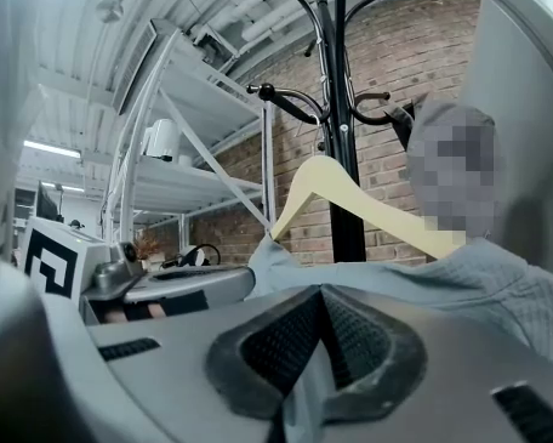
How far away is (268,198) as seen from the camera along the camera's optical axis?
907mm

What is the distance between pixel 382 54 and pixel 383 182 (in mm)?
689

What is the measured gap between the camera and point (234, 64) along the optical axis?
4.422ft

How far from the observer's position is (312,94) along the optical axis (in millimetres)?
858

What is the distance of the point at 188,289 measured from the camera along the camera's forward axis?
0.445 feet

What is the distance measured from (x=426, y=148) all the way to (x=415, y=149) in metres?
0.01

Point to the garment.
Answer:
[463, 278]

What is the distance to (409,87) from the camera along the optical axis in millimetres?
529

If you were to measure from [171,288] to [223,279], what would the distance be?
1.58 inches

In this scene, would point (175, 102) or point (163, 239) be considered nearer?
point (175, 102)

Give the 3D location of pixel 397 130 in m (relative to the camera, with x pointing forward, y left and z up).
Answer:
(0.215, -0.177, 0.137)

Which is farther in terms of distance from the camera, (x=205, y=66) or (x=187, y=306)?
(x=205, y=66)

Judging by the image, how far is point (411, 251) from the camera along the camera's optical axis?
0.57 metres

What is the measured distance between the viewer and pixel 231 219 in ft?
4.16

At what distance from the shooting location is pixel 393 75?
56.6 cm

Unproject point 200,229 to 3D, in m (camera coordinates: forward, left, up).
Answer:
(1.546, 0.632, -0.077)

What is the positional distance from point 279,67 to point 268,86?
48.64 inches

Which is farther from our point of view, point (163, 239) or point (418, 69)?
point (163, 239)
